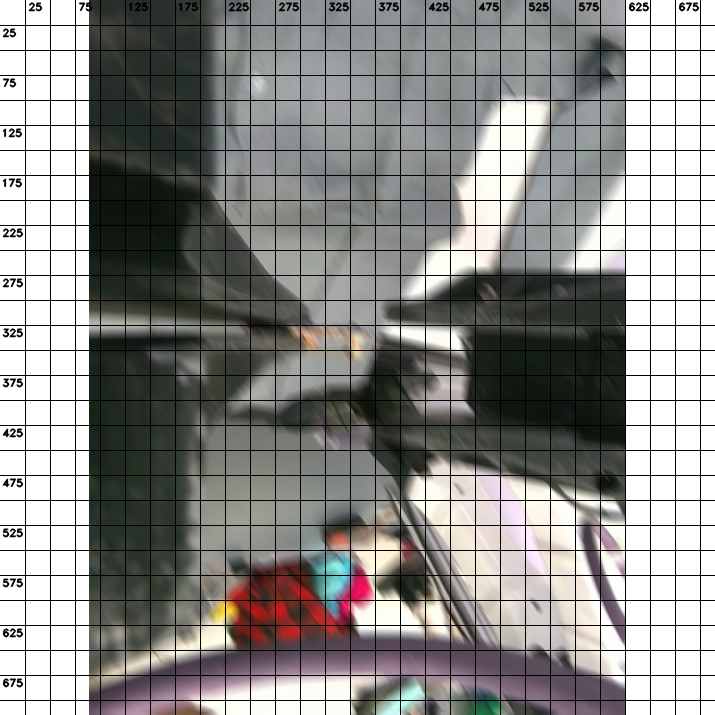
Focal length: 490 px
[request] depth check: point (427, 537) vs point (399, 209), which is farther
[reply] point (427, 537)
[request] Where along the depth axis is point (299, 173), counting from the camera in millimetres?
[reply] about 319mm
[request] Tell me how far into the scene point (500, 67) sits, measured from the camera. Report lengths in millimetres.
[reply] about 362mm
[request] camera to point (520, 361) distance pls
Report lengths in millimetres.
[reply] about 200mm
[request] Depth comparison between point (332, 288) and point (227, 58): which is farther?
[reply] point (332, 288)
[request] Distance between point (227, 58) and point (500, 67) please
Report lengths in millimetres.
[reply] about 224mm
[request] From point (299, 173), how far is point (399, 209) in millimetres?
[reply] about 116mm
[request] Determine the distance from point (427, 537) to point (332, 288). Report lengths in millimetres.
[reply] about 506mm
